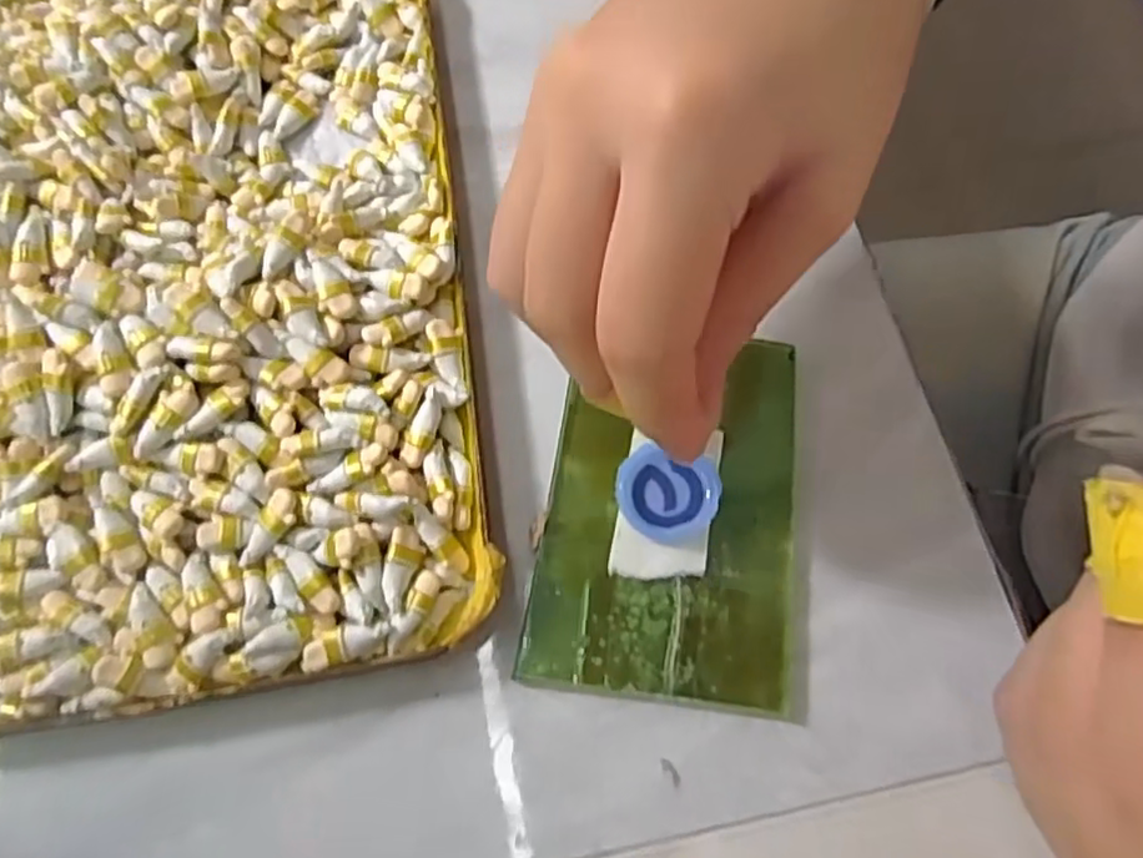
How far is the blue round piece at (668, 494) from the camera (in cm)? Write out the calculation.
Opposite edges: (615, 493), (721, 493)
Real size ≈ 2.8 cm
Size in the image = 721 - 615 = 106 px
Focal length ≈ 770 px
Distance = focal length × real size / size in the image = 770 × 2.8 / 106 = 20.3 cm
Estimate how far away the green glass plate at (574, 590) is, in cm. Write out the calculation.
Opposite edges: (753, 339), (753, 714)
Real size ≈ 10.3 cm
Size in the image = 714 - 339 = 375 px
Distance = focal length × real size / size in the image = 770 × 10.3 / 375 = 21.1 cm
